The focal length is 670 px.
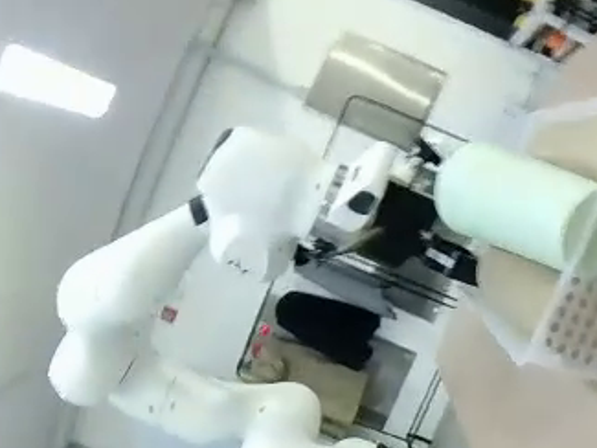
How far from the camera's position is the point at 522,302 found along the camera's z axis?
49.5cm

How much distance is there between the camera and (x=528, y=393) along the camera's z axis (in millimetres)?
597

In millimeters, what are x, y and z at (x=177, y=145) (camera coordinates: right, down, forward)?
(-808, -525, 4381)

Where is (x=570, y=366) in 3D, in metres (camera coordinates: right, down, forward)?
(0.187, 0.097, 0.426)

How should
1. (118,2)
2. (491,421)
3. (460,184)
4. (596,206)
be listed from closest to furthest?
(596,206), (460,184), (491,421), (118,2)

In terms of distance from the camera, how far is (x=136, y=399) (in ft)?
3.210

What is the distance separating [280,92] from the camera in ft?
14.130

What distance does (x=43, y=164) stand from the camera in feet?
9.773

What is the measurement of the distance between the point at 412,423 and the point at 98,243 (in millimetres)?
2320

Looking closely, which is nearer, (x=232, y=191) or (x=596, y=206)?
(x=596, y=206)

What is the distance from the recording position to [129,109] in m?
3.648

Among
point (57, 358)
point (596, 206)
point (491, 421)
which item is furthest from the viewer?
point (57, 358)

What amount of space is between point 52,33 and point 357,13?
2.268 m

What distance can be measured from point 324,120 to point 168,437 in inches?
88.42

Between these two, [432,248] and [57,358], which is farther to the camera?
[57,358]

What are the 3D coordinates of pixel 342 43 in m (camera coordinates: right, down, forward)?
(0.265, -1.187, 4.262)

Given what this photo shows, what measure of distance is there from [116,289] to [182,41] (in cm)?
331.2

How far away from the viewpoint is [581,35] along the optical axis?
2.856 metres

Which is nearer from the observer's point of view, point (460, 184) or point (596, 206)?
point (596, 206)

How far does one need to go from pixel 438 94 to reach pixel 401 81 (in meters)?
0.250

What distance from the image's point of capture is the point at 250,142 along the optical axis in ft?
2.182

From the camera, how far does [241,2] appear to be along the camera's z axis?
434.7 centimetres

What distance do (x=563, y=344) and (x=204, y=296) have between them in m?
4.028
